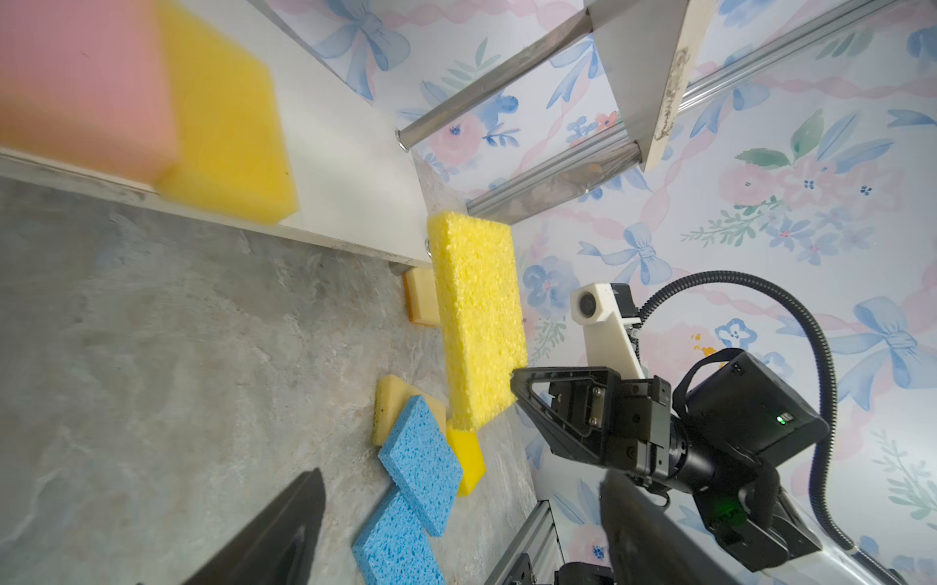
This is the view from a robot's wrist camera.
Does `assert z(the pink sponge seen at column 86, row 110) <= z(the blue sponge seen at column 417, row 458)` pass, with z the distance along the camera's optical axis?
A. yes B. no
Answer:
A
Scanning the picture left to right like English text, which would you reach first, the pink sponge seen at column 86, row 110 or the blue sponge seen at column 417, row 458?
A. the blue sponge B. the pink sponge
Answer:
B
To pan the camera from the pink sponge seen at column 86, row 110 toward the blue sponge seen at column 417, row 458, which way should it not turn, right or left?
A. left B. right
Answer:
A
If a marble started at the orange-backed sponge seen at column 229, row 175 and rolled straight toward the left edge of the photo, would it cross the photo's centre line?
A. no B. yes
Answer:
A
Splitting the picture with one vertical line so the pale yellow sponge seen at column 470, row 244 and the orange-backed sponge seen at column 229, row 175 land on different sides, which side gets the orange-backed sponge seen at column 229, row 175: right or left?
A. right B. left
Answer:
B
